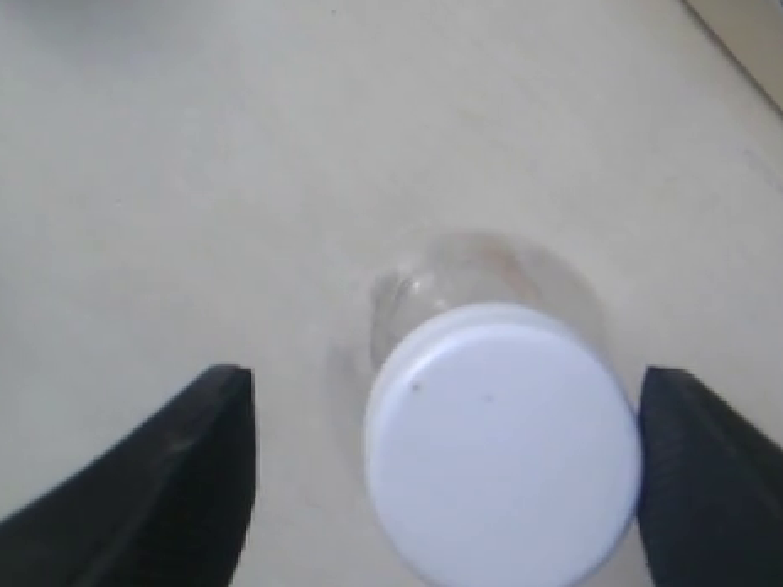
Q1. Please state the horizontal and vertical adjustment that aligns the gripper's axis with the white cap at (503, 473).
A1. 7 millimeters to the right / 2 millimeters down

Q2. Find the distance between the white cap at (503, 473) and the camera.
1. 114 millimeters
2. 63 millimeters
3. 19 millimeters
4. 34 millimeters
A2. 1

